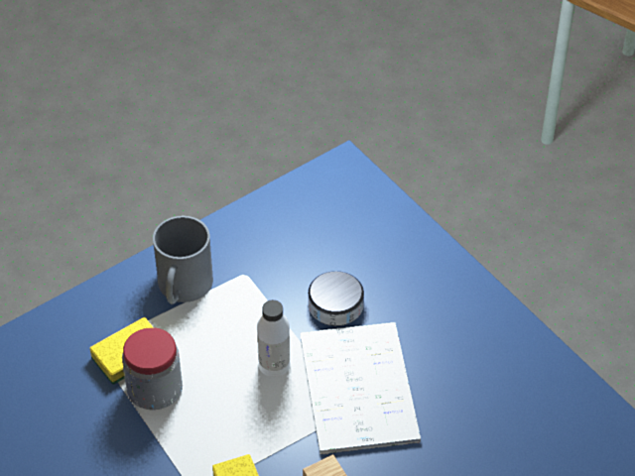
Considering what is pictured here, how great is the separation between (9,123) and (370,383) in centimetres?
167.6

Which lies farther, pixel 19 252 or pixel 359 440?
pixel 19 252

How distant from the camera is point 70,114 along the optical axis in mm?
3673

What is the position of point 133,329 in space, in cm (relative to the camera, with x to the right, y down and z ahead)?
(-27.3, 13.6, 230.4)

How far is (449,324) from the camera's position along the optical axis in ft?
7.70

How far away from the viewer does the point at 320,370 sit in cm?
227.7

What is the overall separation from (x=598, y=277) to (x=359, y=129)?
677mm

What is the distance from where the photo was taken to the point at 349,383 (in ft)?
7.42

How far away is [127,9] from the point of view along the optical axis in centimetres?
392.1

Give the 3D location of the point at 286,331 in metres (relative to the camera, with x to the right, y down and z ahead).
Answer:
(-0.045, 0.134, 2.216)

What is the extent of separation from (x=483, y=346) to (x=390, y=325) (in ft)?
0.47

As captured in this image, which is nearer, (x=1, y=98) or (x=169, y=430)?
(x=169, y=430)

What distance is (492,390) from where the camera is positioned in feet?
7.44

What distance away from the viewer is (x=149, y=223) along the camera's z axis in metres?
3.45

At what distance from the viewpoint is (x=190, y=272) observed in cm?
232.1

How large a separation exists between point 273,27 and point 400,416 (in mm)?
1843

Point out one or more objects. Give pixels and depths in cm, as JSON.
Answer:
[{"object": "mug", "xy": [183, 271], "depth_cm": 231.7}, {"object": "book", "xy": [359, 389], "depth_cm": 225.5}]

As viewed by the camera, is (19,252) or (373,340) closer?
(373,340)
